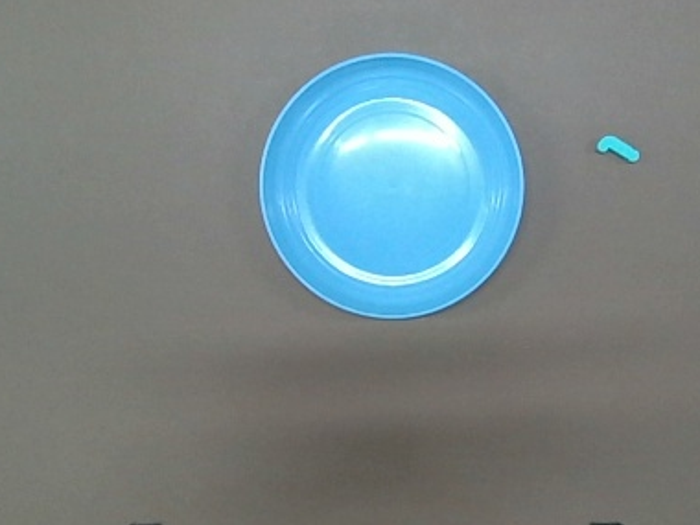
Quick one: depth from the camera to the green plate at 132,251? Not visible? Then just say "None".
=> None
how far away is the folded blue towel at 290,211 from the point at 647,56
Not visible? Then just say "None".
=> None
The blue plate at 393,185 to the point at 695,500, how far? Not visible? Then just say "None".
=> 358 mm
